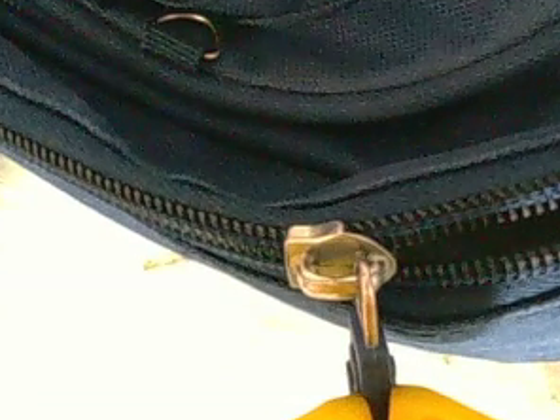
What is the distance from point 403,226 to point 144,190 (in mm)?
37

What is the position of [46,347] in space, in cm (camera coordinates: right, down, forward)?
(-6.0, 3.5, 20.5)

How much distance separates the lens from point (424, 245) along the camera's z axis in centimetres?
10.0

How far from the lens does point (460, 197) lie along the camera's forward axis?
0.312 ft

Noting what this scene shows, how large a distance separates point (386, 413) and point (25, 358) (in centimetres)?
14.4

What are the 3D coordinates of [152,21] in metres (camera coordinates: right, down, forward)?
(-0.023, -0.034, 0.135)

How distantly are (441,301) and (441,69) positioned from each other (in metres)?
0.04

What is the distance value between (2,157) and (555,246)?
0.17m

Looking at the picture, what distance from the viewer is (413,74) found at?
12.6cm

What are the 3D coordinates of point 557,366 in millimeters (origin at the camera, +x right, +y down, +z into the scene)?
(62, 35, 163)

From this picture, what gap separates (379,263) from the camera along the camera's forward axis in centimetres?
9.7

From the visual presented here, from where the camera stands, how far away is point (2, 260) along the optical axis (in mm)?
212

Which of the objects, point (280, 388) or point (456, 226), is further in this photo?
point (280, 388)

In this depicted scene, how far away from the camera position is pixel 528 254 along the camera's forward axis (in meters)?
0.10

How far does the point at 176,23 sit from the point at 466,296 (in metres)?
0.07

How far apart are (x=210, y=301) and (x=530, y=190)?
113 millimetres

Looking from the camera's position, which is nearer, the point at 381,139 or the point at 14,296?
the point at 381,139

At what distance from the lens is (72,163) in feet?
0.37

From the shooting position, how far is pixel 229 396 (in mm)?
187

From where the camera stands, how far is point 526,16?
11.9 centimetres
